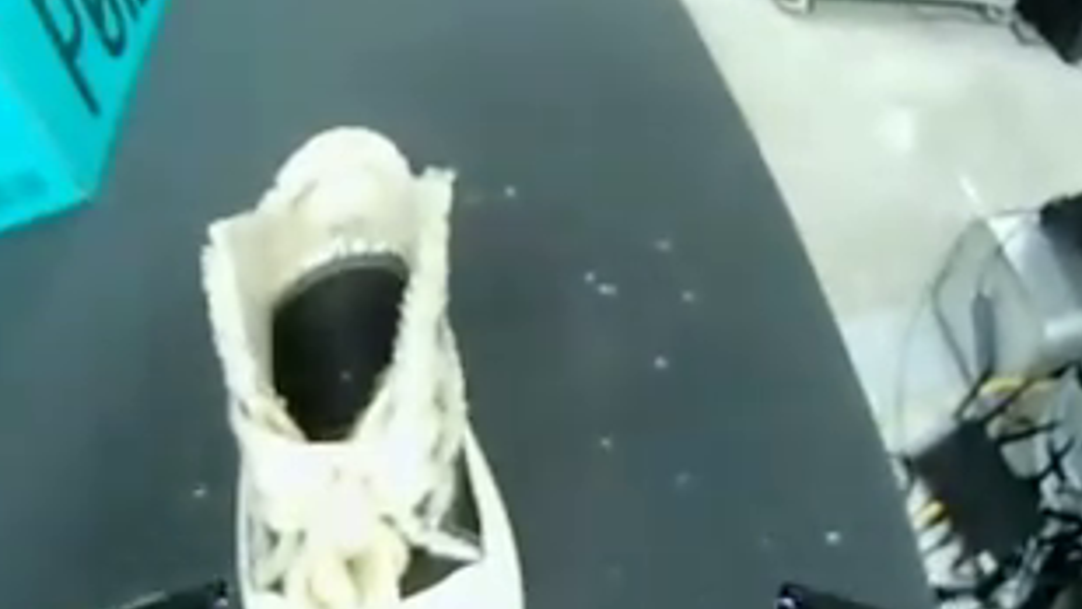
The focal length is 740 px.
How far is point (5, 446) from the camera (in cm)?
31.7
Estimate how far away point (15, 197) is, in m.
0.384
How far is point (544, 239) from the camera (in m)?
0.351
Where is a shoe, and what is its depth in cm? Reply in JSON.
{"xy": [383, 593], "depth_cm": 20.6}
